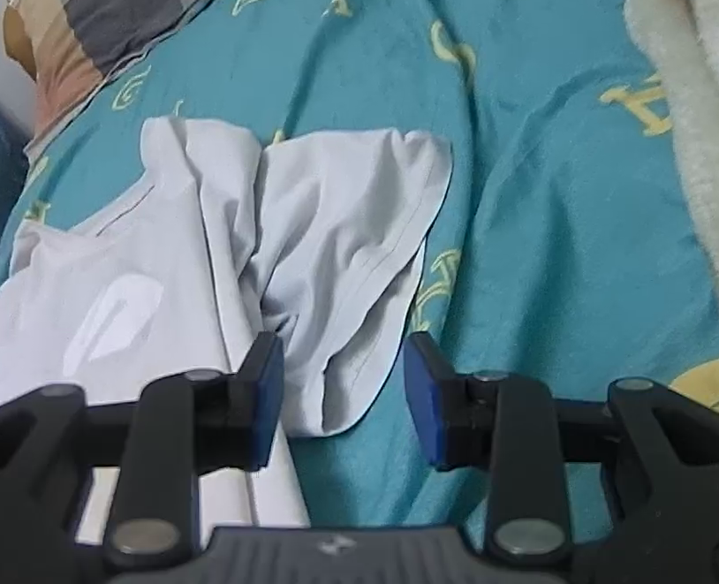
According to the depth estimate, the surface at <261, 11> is 0.668 metres from the camera.
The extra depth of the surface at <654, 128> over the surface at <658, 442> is 0.217 metres.
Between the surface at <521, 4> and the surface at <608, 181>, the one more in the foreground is the surface at <608, 181>.
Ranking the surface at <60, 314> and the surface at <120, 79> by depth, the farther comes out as the surface at <120, 79>.
